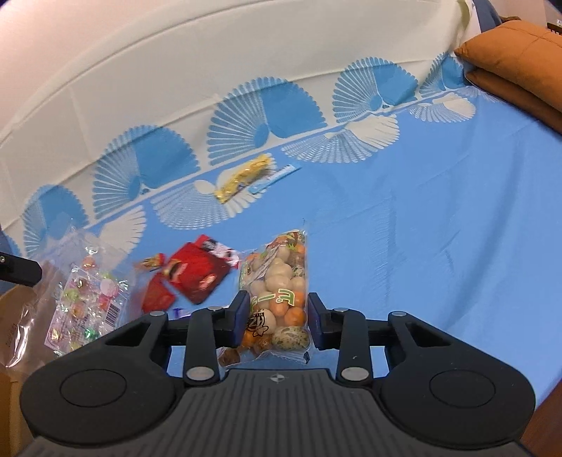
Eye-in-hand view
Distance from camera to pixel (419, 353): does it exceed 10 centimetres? Nope
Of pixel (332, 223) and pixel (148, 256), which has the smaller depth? pixel (332, 223)
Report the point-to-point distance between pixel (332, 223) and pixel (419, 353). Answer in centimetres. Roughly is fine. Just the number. 31
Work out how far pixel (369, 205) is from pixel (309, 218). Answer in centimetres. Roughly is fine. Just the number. 9
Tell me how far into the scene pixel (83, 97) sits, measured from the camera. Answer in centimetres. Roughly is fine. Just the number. 40
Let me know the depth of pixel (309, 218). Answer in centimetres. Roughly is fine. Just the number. 39
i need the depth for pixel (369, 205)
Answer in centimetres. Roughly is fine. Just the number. 37
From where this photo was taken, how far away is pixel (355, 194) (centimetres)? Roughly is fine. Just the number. 39
